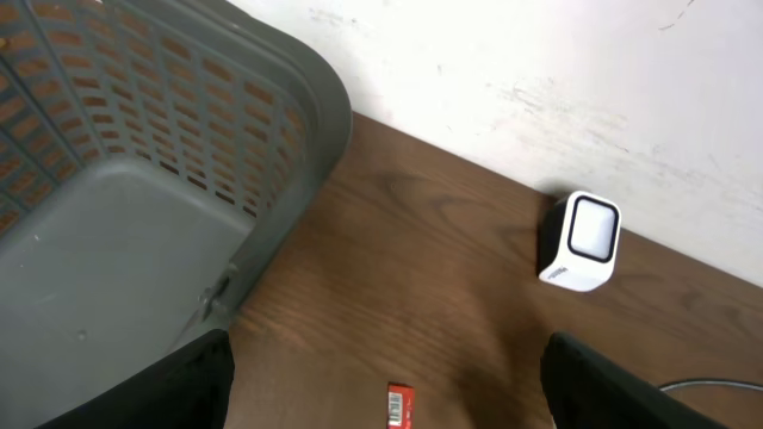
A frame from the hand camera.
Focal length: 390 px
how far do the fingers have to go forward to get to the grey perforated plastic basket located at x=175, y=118 Approx. 0.315 metres
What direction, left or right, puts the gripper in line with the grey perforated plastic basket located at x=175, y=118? Left
